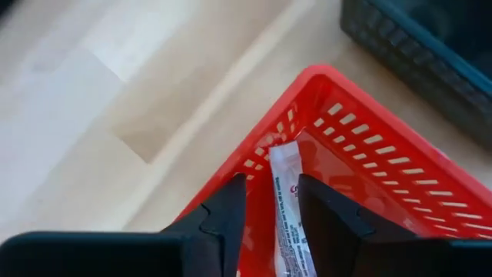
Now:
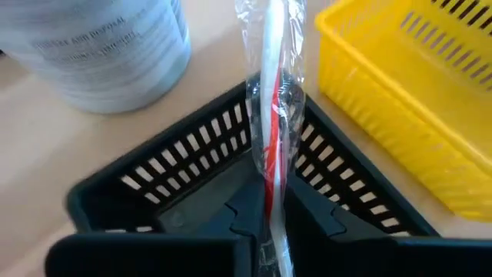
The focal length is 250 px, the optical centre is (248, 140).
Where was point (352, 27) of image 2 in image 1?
out of view
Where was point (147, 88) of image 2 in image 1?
out of view
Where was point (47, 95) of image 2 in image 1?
out of view
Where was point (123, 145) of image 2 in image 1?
out of view
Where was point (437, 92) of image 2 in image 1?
out of view
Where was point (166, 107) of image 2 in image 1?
out of view
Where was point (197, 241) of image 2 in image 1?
on the gripper
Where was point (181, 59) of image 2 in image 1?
out of view
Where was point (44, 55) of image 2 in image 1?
out of view
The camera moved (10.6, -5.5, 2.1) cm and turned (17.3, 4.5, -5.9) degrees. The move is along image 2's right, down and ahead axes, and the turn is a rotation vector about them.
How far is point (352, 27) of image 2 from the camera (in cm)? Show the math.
Match in image 1: out of view, so can't triangulate
Depth by eye ≈ 15.5 cm
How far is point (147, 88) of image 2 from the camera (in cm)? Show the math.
Match in image 1: out of view, so can't triangulate
Depth by eye ≈ 15.9 cm
